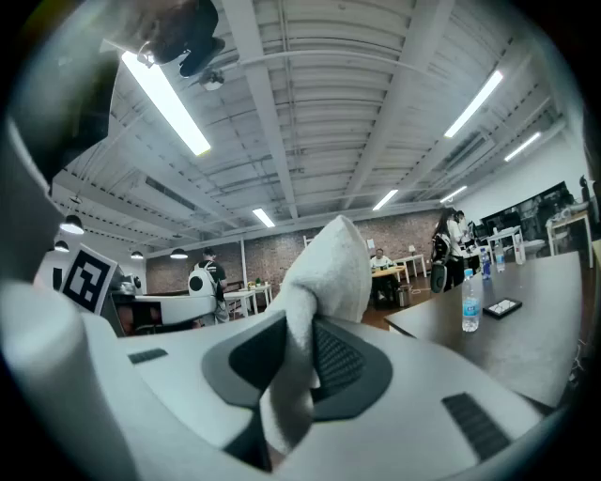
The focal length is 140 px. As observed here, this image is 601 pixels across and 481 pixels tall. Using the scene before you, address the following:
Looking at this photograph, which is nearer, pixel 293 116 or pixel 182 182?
pixel 293 116

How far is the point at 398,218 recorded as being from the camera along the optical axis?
15.171 feet

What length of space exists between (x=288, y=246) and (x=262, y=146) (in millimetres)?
3193

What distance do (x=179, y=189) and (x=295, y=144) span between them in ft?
7.016

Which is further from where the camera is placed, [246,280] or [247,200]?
[246,280]

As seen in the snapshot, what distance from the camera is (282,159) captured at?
1.913m

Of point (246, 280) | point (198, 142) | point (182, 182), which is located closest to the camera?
point (198, 142)

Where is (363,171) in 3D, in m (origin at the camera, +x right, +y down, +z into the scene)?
(1.268, -1.348, 2.537)

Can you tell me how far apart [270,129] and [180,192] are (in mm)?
1975

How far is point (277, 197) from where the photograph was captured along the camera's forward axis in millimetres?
3640

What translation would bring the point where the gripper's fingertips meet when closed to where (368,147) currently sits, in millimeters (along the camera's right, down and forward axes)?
(1202, -1665, 1983)

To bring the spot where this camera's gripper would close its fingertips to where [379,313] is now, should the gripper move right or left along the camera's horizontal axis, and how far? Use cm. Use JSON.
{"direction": "right", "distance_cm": 150.4}

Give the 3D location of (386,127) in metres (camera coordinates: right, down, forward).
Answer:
(1.214, -1.577, 1.508)

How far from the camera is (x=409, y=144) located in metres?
2.097

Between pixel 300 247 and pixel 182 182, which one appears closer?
pixel 182 182

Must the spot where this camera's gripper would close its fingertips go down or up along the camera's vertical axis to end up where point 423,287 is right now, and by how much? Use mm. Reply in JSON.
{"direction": "down", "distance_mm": 1208}

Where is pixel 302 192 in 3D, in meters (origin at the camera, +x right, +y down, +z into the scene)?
(0.065, -1.223, 3.593)

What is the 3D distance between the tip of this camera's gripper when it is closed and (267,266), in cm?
464.1

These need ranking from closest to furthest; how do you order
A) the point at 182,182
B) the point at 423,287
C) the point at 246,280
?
the point at 182,182 < the point at 423,287 < the point at 246,280

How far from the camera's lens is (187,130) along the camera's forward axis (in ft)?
3.058

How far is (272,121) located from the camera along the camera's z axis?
50.84 inches

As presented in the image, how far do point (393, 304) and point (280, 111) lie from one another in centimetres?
384.4

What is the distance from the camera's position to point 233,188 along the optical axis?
284.7 cm

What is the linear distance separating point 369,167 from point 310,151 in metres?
1.173

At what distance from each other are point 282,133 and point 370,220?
4.100 m

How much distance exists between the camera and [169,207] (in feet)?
7.628

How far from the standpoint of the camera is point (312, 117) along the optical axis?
1.589 m
